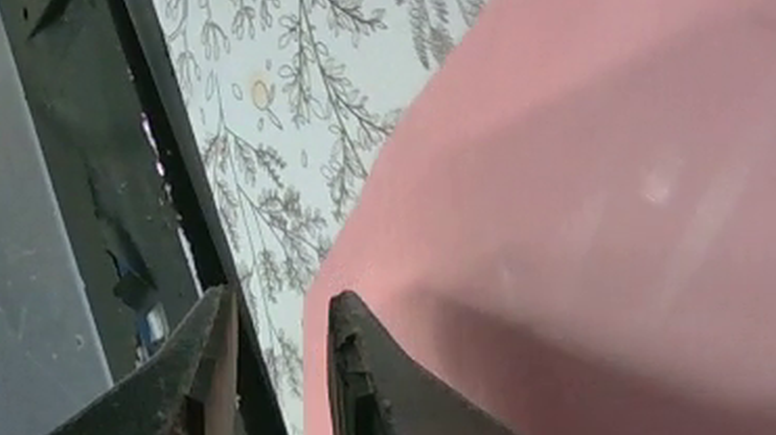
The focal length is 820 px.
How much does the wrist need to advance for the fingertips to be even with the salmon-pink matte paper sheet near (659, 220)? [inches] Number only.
0.6

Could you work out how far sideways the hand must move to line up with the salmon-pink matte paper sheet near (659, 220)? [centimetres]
7.3 right

